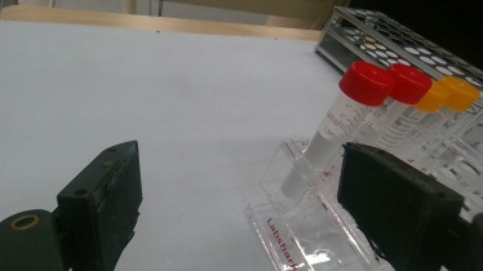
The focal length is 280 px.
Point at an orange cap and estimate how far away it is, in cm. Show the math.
Location: (464, 92)
Edges: (441, 77), (469, 105)
Size in the image = √((469 − 441)² + (105 − 77)²) = 40 px
Actual size ≈ 2.1 cm
Depth = focal length × actual size ÷ size in the image = 280 × 2.1 ÷ 40 = 14.7 cm
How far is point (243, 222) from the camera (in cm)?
20.6
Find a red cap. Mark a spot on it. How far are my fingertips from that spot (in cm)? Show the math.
Where the fingertips would meet: at (236, 159), depth ≈ 11.2 cm
Red cap: at (366, 83), depth ≈ 11.8 cm
Ahead = object depth − fingertip depth = 11.8 − 11.2 = 0.6 cm
Right of the fingertips ≈ 5.6 cm
Down from the fingertips ≈ -3.2 cm
Total distance = √(ahead² + right² + down²) = √(0.6² + 5.6² + (-3.2)²) = 6.5 cm
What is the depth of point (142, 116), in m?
0.261
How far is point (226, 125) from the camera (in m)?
0.281
